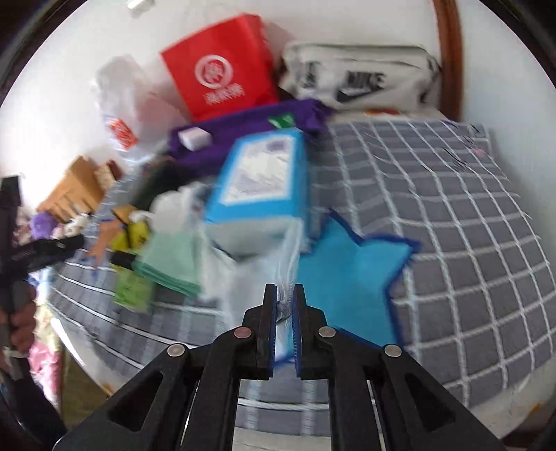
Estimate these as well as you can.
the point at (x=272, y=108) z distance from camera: 417 mm
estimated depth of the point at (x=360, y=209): 222 mm
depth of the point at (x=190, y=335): 181 mm
